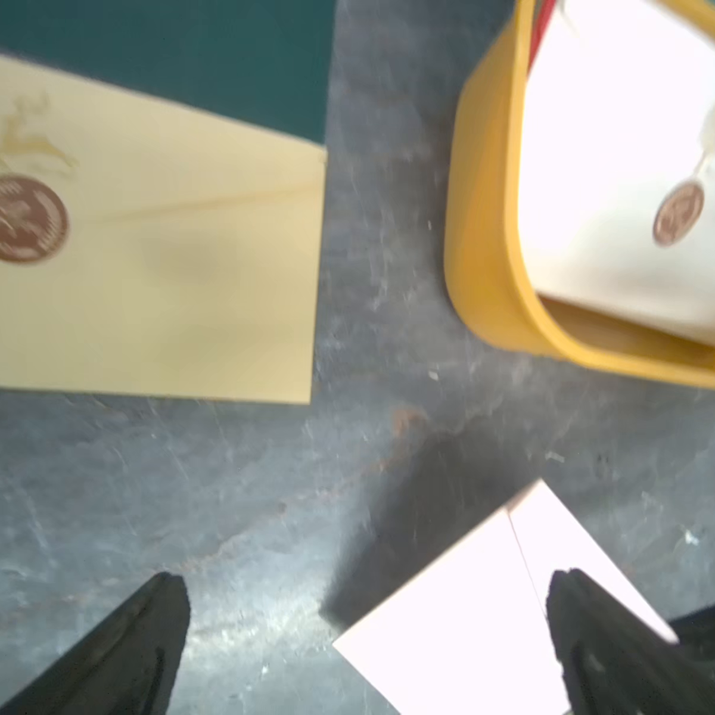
Operator: Figure out if the end effector must move up or down in its own image frame to point at the paper at x=681, y=180. Answer in a sentence.
Robot: Go up to aim at the paper at x=681, y=180.
Operator: On which side, left or right, of the fingers is the round brown seal at x=14, y=212? Tell me briefly.
Robot: My answer: left.
Operator: How far are you from the envelope at x=54, y=232? Measure from the fingertips. Answer in a sentence.
Robot: It measures 0.155 m.
Operator: Along the approach direction, how far is the paper at x=681, y=180 past the fingertips? Tell me briefly.
Robot: Around 0.152 m forward.
Operator: Sideways, where's the paper at x=681, y=180 compared to the fingertips? Tell me briefly.
Robot: Something like 0.157 m to the right.
Operator: What's the z-distance of the round brown seal at x=14, y=212 from the camera? Answer in a sentence.
Robot: The depth is 0.141 m.
